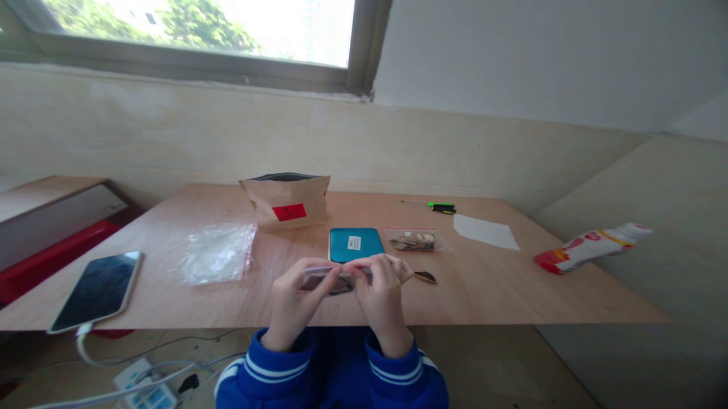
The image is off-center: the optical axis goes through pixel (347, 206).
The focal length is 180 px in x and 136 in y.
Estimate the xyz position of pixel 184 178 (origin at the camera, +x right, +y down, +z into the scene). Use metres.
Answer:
(-0.578, -0.130, 0.643)

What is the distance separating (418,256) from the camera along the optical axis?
457mm

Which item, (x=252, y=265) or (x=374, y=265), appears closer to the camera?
(x=374, y=265)

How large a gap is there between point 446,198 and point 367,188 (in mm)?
326

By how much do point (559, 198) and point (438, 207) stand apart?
0.549 m

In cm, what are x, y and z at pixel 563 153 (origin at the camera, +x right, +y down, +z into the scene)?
(70.0, -22.7, 58.8)

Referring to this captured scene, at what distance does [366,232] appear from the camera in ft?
1.572

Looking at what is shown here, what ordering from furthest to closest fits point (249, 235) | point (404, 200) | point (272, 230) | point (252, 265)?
1. point (404, 200)
2. point (272, 230)
3. point (249, 235)
4. point (252, 265)

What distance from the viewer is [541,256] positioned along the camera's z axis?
0.464m

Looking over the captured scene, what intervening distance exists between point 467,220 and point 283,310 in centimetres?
62.4

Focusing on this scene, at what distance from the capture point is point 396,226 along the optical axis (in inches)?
21.94

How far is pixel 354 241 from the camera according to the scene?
447mm

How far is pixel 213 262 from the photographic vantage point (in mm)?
375

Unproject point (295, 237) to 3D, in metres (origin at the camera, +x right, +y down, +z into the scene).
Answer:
(-0.139, 0.112, 0.482)

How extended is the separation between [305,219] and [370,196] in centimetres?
30.2

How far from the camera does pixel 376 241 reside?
45.8 centimetres

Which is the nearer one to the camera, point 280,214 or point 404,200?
point 280,214

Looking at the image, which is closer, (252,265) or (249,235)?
(252,265)

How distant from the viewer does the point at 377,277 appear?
0.222m

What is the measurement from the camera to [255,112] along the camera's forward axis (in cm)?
49.4

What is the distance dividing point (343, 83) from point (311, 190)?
36.8 centimetres

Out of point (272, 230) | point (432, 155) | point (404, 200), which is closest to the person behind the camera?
point (272, 230)

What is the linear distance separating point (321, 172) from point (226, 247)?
393 millimetres
